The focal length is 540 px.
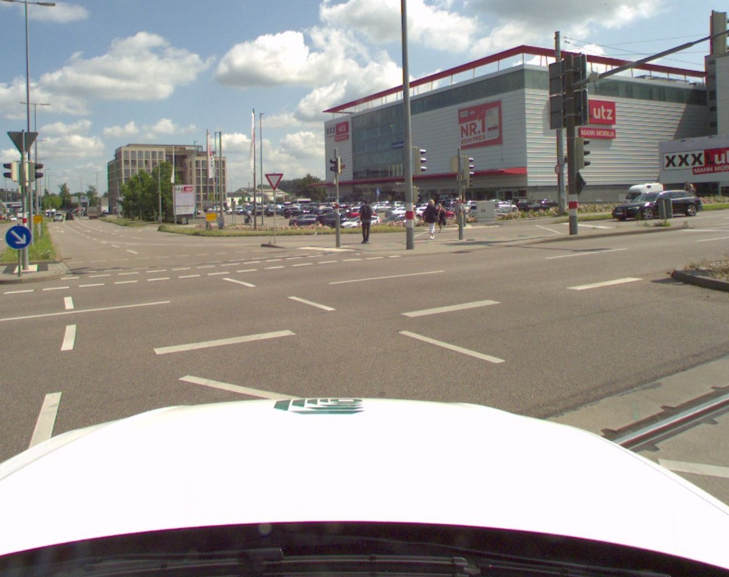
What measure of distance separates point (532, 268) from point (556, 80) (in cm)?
1157

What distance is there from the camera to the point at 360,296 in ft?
28.4

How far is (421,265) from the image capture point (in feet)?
40.6

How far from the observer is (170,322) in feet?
23.4

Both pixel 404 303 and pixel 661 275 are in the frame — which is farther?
pixel 661 275

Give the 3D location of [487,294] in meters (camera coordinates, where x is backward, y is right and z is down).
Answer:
(-8.39, 1.79, 0.05)

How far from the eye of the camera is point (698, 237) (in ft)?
54.6

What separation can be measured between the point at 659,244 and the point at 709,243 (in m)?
1.09

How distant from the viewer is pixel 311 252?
56.9ft

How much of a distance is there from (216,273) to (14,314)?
480 cm

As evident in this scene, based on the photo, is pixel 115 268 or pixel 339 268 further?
pixel 115 268

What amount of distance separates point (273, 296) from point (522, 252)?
7.84m

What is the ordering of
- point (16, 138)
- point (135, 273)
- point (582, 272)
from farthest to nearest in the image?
1. point (16, 138)
2. point (135, 273)
3. point (582, 272)

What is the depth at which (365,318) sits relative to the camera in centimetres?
698

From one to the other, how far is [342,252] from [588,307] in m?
10.2

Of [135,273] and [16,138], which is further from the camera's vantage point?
[16,138]

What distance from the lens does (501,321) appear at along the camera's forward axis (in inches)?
259

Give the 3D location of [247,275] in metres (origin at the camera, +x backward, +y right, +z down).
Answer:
(-11.95, -2.67, -0.31)

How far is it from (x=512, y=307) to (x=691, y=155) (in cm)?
5595

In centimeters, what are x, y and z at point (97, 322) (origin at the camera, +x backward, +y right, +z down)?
(-728, -371, 46)

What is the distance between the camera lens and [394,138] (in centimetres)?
1697

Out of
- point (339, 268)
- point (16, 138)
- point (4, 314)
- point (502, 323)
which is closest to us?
point (502, 323)

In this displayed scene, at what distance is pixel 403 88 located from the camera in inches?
640
